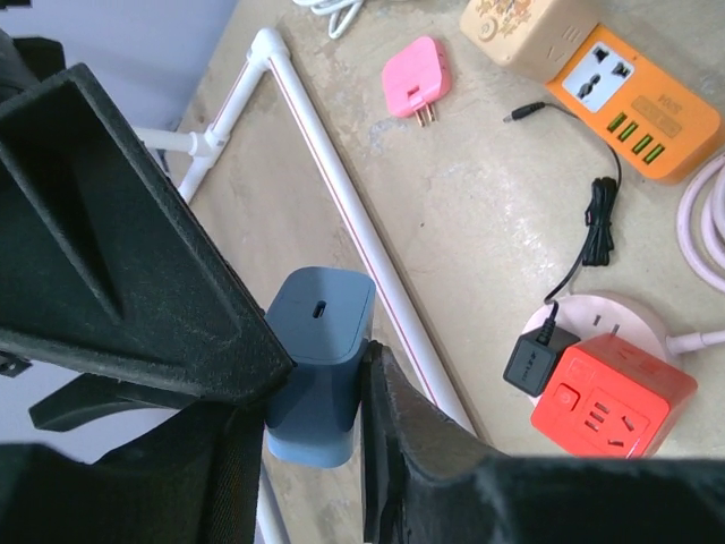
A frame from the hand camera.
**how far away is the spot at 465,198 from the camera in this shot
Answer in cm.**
43.1 centimeters.

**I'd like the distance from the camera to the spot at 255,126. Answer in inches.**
26.2 inches.

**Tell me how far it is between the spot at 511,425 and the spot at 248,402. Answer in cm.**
35.9 centimeters.

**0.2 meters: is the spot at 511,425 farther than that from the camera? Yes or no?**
Yes.

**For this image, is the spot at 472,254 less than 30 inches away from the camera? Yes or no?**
Yes.

